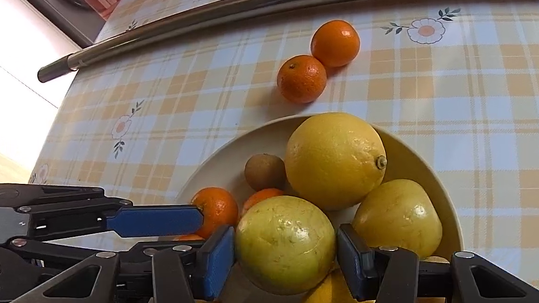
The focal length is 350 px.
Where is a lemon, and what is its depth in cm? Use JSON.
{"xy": [337, 160], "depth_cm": 17.5}
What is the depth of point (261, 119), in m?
0.280
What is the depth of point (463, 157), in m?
0.200
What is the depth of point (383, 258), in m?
0.096
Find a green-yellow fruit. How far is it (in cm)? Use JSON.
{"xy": [396, 215], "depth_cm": 16.0}
